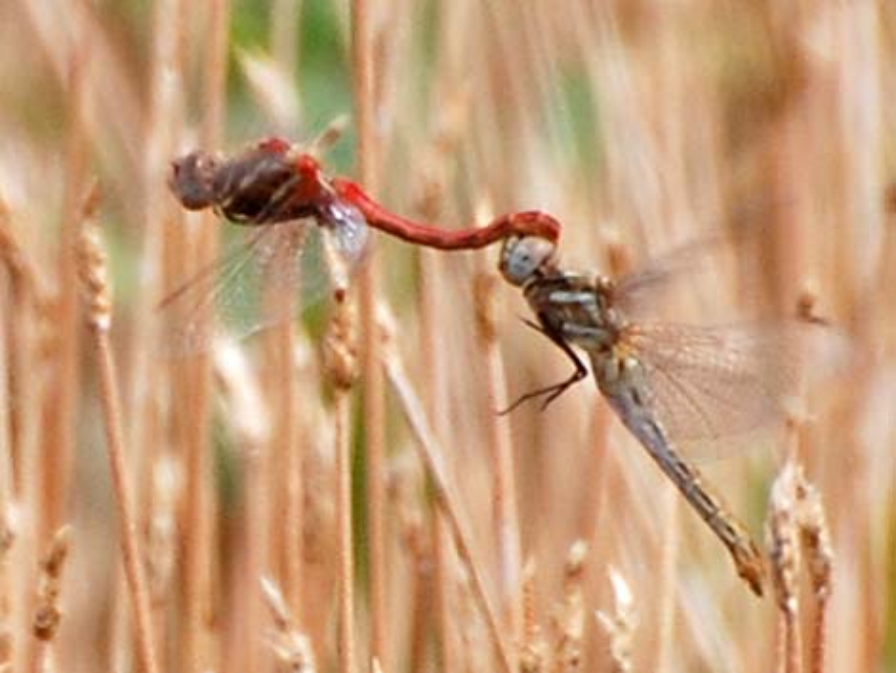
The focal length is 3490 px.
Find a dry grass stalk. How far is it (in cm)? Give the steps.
Location: (500, 447)
Opposite edges: (481, 214), (515, 637)
Size in the image = sqrt((515 - 481)**2 + (637 - 214)**2) = 424 px
Actual size ~ 4.5 cm
Distance = focal length * actual size / size in the image = 3490 * 4.5 / 424 = 37.0 cm
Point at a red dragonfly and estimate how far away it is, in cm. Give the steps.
Location: (290, 241)
Opposite edges: (161, 305), (553, 218)
Size in the image = sqrt((553 - 161)**2 + (305 - 218)**2) = 402 px
Actual size ~ 3.9 cm
Distance = focal length * actual size / size in the image = 3490 * 3.9 / 402 = 33.9 cm
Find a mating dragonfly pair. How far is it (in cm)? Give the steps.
Location: (563, 305)
Opposite edges: (174, 174), (780, 414)
Size in the image = sqrt((780 - 174)**2 + (414 - 174)**2) = 652 px
Actual size ~ 6.6 cm
Distance = focal length * actual size / size in the image = 3490 * 6.6 / 652 = 35.3 cm
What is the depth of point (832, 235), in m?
0.466
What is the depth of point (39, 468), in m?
0.377
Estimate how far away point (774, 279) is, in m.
0.470
